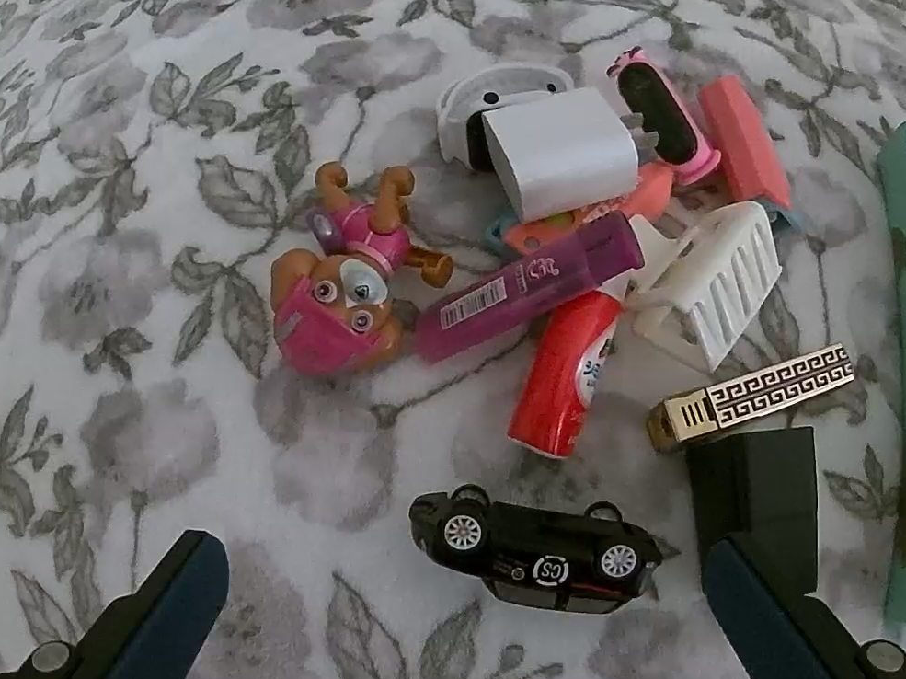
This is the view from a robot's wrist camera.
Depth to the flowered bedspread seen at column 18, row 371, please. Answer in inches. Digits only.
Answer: 7.8
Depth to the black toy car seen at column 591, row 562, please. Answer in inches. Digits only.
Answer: 5.7
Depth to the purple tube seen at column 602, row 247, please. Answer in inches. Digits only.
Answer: 6.0
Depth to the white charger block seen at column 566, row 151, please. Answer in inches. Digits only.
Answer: 6.5
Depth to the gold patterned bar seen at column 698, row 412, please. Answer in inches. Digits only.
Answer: 6.6
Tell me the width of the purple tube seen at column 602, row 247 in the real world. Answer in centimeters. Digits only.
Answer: 1.8
